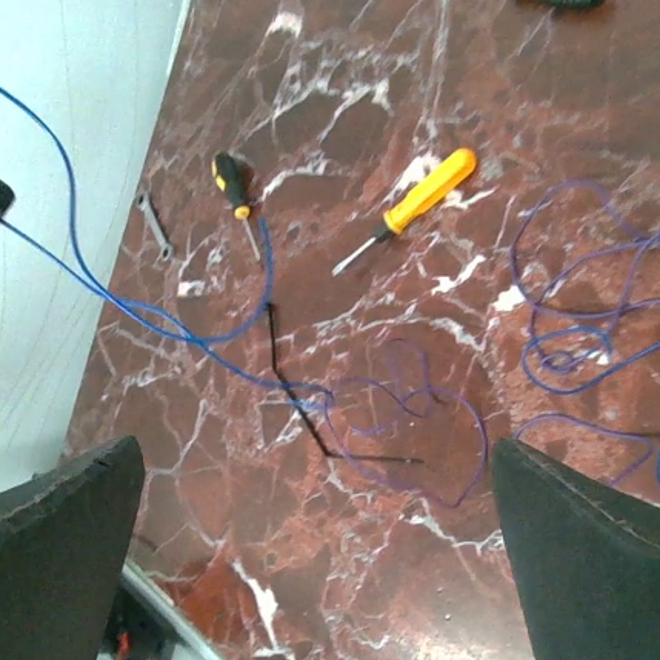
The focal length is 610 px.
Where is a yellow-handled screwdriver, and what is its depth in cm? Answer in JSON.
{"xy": [457, 168], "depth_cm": 40.2}
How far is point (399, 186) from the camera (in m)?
0.456
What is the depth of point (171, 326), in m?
0.653
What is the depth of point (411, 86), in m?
0.468
